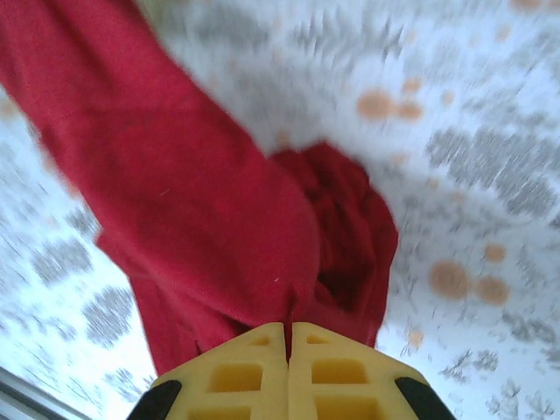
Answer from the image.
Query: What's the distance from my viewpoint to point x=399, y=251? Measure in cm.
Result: I'd estimate 35.2 cm.
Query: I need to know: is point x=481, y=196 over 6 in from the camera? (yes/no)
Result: Yes
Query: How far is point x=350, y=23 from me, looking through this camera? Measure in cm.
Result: I'd say 47.3 cm.
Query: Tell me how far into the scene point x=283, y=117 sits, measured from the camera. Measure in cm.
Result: Its depth is about 42.6 cm.
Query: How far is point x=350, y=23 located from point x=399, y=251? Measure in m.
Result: They're about 0.328 m apart.
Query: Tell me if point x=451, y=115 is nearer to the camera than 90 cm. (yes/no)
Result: Yes
